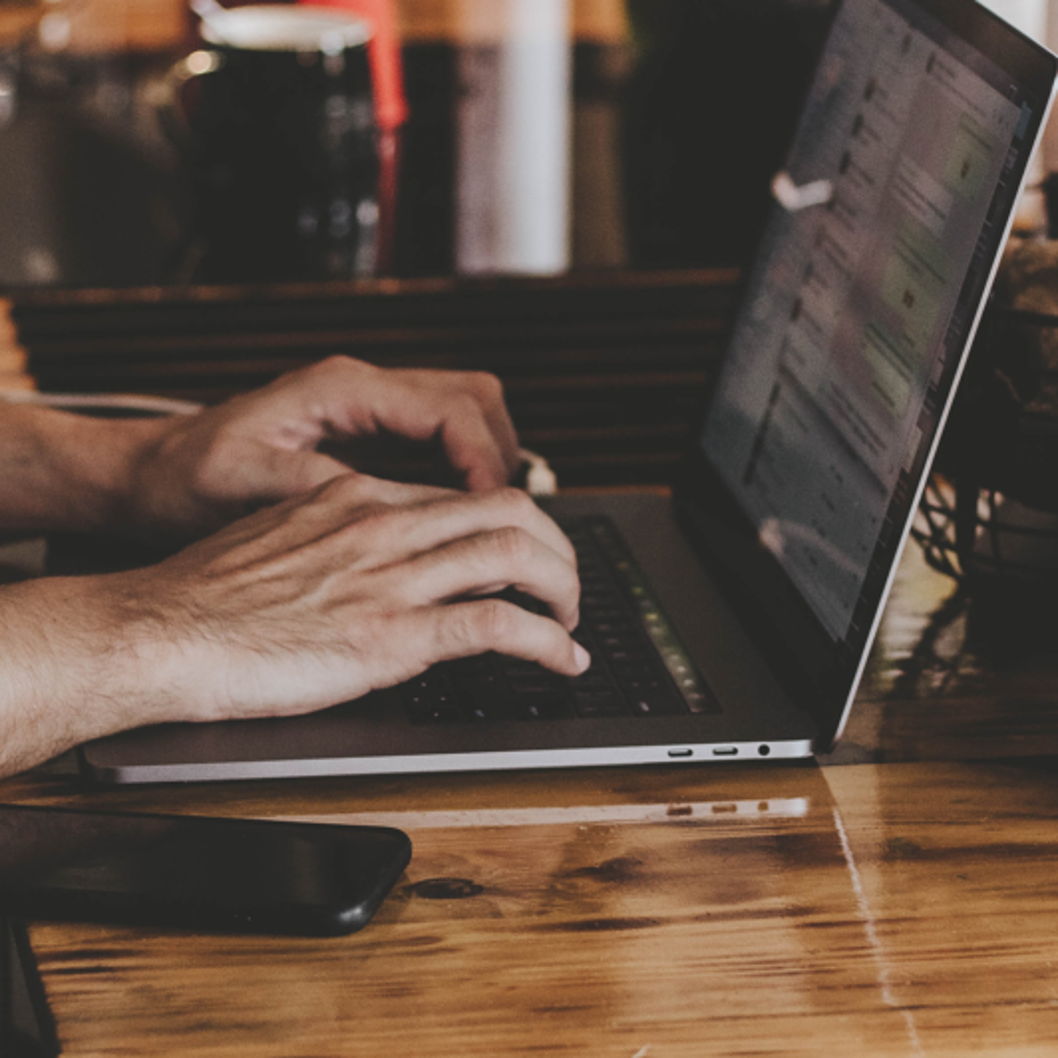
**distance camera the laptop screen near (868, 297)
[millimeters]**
about 972 millimeters

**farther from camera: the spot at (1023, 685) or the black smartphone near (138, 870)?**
the spot at (1023, 685)

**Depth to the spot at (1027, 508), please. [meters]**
about 1.005 meters

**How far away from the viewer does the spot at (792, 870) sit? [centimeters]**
about 88.6 centimeters

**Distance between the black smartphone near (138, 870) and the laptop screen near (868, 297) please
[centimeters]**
about 32.1 centimeters

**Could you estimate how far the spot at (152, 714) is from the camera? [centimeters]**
about 93.8 centimeters

